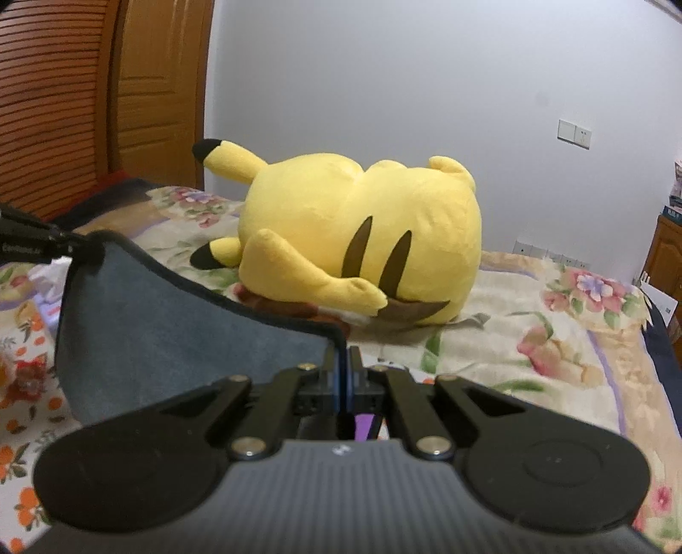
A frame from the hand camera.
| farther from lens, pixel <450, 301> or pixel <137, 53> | pixel <137, 53> |
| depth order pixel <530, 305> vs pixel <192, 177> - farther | pixel <192, 177> |
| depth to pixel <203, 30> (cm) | 131 |
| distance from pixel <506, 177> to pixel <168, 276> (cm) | 147 |
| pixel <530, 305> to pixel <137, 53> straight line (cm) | 192 |
